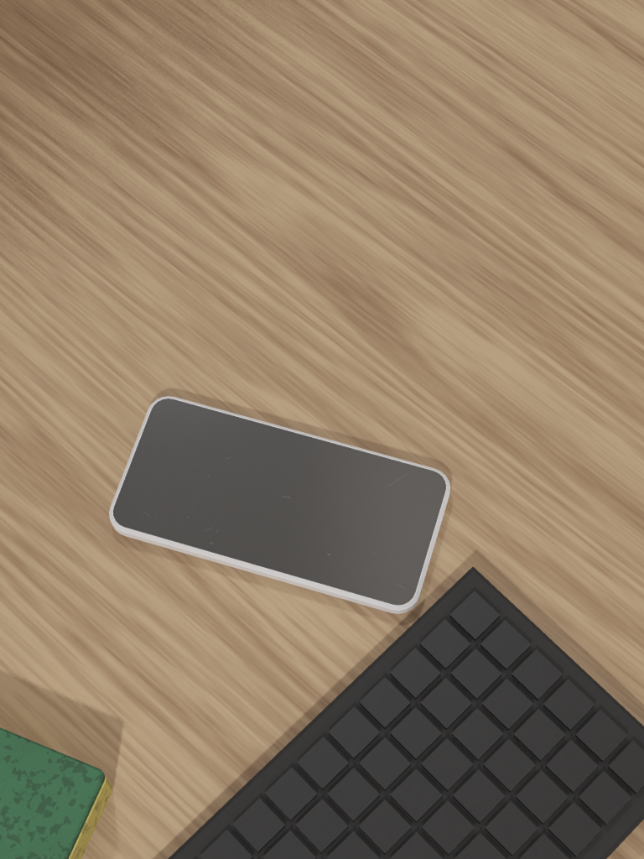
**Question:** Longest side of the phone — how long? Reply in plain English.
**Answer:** The estimate for the length of the phone is 0.150m.

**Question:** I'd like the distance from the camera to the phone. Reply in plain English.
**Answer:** The phone appears at a camera distance of 0.756m.

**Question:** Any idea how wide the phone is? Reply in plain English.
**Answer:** A grasp on the phone requires a jaw opening of about 0.073m.

